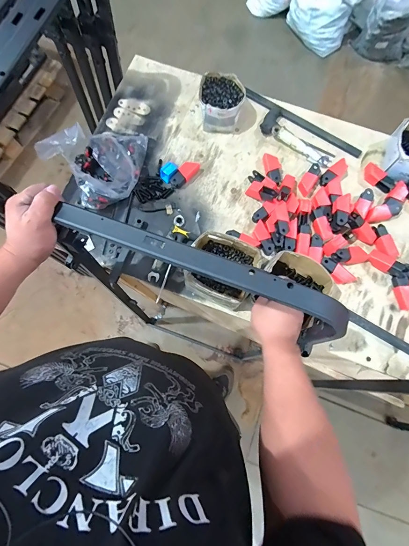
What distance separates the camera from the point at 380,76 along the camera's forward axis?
6.625ft

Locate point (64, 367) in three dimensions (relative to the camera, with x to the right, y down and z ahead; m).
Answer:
(-0.151, 0.102, 0.309)

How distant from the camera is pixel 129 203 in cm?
73.7

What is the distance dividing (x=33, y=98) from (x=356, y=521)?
7.230 ft

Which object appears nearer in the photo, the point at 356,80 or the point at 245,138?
the point at 245,138

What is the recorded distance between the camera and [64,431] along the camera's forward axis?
0.23 m

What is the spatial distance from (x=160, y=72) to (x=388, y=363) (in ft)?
3.26

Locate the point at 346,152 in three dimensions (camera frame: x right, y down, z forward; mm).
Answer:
(393, -333, 793)

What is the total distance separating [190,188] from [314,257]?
36.1cm

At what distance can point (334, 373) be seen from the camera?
1.25m

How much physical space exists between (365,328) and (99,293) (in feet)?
3.94

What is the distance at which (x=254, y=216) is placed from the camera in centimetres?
72.3

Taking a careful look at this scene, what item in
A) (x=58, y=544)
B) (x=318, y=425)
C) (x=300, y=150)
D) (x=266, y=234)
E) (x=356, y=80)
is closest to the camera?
(x=58, y=544)

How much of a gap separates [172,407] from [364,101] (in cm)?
234.6

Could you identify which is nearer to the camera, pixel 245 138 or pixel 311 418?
pixel 311 418

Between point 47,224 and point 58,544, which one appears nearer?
point 58,544

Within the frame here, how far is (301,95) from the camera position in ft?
6.67

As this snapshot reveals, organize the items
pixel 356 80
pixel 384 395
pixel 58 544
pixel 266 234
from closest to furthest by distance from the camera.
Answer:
pixel 58 544, pixel 266 234, pixel 384 395, pixel 356 80

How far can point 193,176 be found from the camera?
0.77 metres

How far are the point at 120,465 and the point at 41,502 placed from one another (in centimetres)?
5.8

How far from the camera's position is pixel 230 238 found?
0.64 m

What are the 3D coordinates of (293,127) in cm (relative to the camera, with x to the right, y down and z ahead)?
(25.4, -41.3, 81.2)

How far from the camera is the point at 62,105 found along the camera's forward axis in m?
1.79
